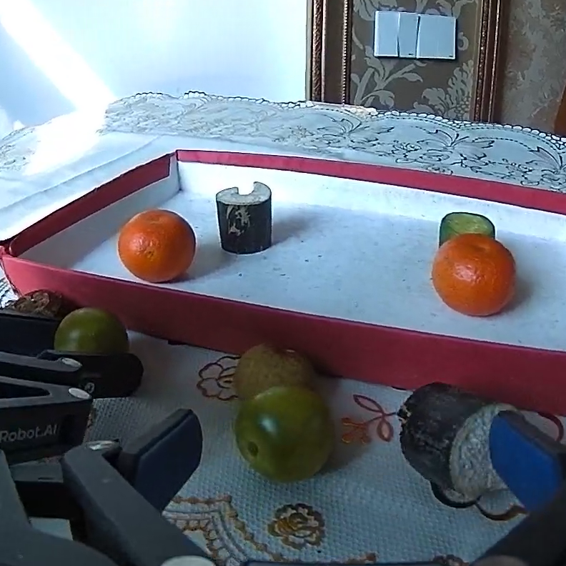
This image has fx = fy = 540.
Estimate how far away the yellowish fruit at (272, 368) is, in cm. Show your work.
True size ≈ 3.0 cm
Endpoints: (233, 375), (310, 363)
Size in pixels = √((310 - 233)² + (375 - 363)²) = 78 px
Depth = focal length · true size / size in pixels = 540 · 3.0 / 78 = 20.8 cm
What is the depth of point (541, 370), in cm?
19.2
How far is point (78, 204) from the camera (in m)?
0.311
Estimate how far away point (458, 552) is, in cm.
15.2
